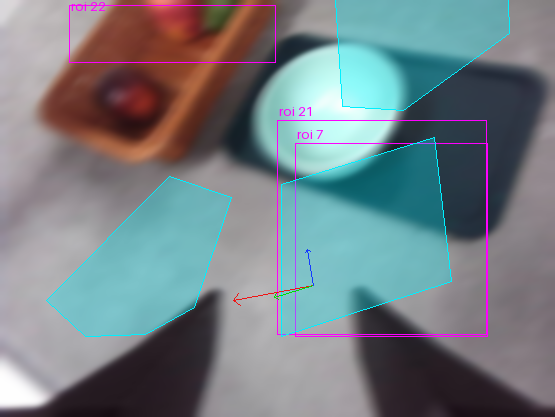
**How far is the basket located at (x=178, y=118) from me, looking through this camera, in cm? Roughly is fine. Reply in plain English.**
I'd estimate 37cm.

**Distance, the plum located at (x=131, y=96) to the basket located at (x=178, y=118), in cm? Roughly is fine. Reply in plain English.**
I get 8cm.

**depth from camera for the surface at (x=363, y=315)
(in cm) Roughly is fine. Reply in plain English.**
I'd say 10cm.

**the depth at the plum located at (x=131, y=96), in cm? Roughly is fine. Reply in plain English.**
Its depth is about 41cm.

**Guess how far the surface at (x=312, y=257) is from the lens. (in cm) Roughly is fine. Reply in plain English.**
Roughly 34cm from the viewpoint.

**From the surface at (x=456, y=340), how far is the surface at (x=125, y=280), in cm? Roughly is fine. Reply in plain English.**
Looks like 30cm.

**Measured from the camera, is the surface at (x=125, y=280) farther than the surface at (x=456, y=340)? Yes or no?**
Yes

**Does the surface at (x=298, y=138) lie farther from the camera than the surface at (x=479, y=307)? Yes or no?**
Yes

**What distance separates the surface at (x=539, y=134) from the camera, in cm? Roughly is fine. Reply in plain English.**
Around 32cm.

